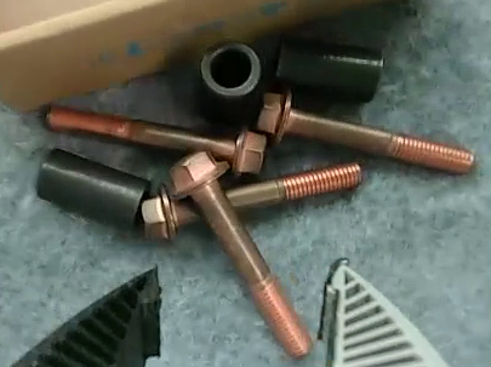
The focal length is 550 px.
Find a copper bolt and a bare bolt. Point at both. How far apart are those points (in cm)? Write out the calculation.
Copper bolt: at (195, 173), depth ≈ 16.7 cm
Bare bolt: at (244, 153), depth ≈ 17.6 cm
Gap in the image plane ≈ 1.7 cm
Depth gap = 17.6 − 16.7 = 0.9 cm
Total distance = √(gap in the image plane² + depth gap²) = √(1.7² + 0.9²) = 1.9 cm
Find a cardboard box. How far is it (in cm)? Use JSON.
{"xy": [56, 5], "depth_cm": 19.7}
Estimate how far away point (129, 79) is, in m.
0.191
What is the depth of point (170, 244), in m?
0.187
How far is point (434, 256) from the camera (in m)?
0.185
